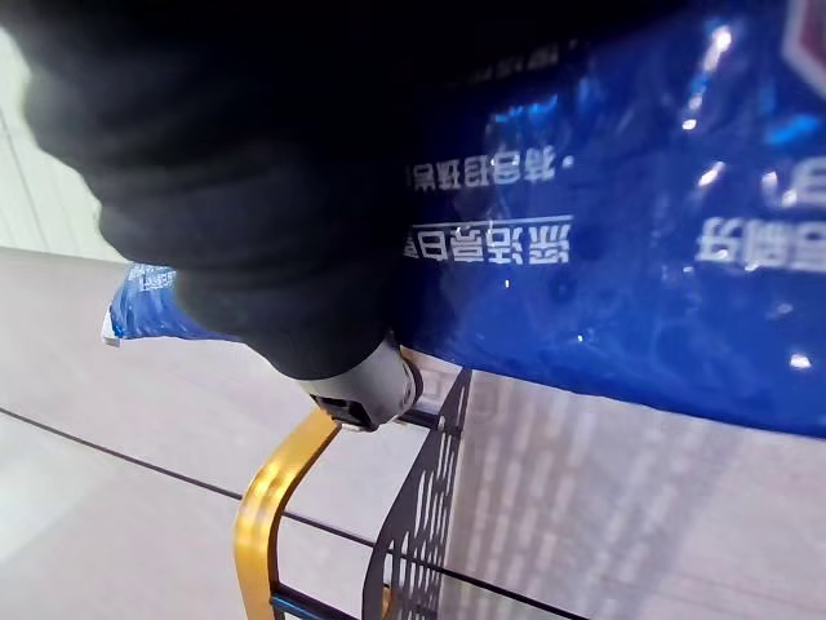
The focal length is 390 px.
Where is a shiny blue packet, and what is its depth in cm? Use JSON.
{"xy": [620, 258], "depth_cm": 5.6}
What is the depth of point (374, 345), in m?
0.081
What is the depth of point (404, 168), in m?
0.062
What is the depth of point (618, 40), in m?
0.040
